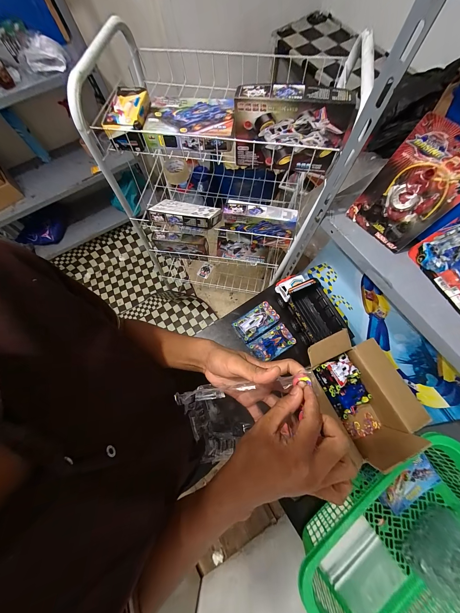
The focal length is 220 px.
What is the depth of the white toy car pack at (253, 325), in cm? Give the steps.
Opposite edges: (238, 334), (274, 309)
Physical size ~ 17.7 cm
Size in the image = sqrt((274 - 238)**2 + (334 - 309)**2) = 44 px
Depth = focal length * physical size / size in the image = 220 * 17.7 / 44 = 88.5 cm
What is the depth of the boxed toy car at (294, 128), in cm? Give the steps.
Opposite edges: (233, 117), (355, 117)
Physical size ~ 26.8 cm
Size in the image = 355 - 233 = 122 px
Depth = focal length * physical size / size in the image = 220 * 26.8 / 122 = 48.3 cm
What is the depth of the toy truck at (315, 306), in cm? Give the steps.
Opposite edges: (290, 276), (326, 337)
Physical size ~ 26.7 cm
Size in the image = sqrt((326 - 290)**2 + (337 - 276)**2) = 71 px
Depth = focal length * physical size / size in the image = 220 * 26.7 / 71 = 82.7 cm
